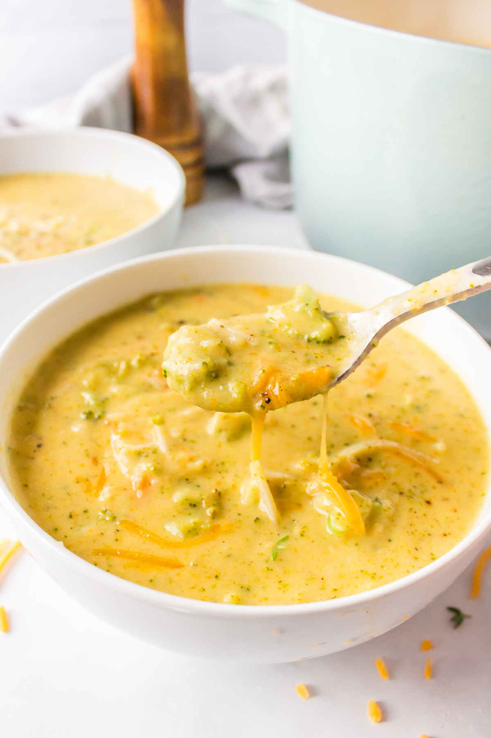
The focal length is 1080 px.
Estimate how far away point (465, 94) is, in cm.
34.3
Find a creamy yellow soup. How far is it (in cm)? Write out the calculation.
Position in the image: (197, 465)
Endpoints: (9, 443), (484, 487)
Size in pixels = √((484 - 9)² + (487 - 443)²) = 477 px
True size ≈ 14.1 cm
Distance from the camera = focal length · true size / size in pixels = 1080 · 14.1 / 477 = 31.9 cm
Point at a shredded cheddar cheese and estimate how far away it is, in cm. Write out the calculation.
Position in the image: (175, 544)
Endpoints: (119, 526), (228, 532)
Size in pixels = √((228 - 119)² + (532 - 526)²) = 109 px
True size ≈ 3.0 cm
Distance from the camera = focal length · true size / size in pixels = 1080 · 3.0 / 109 = 29.7 cm
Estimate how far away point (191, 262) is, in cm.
38.7
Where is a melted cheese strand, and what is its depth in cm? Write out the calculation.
Position in the image: (334, 484)
Endpoints: (324, 396), (360, 534)
Size in pixels = √((360 - 324)² + (534 - 396)²) = 143 px
True size ≈ 4.0 cm
Distance from the camera = focal length · true size / size in pixels = 1080 · 4.0 / 143 = 30.2 cm
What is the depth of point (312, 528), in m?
0.301
